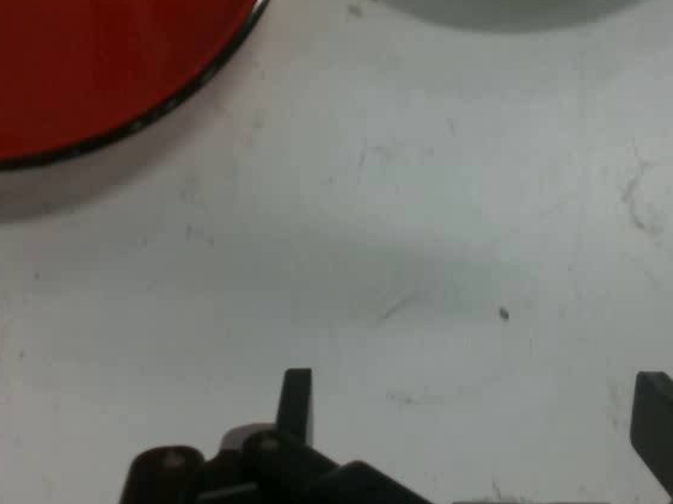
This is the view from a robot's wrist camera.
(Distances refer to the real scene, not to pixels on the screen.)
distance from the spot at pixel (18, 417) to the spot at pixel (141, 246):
3.3 in
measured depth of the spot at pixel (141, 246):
12.0 in
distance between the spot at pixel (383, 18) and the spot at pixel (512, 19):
2.3 in
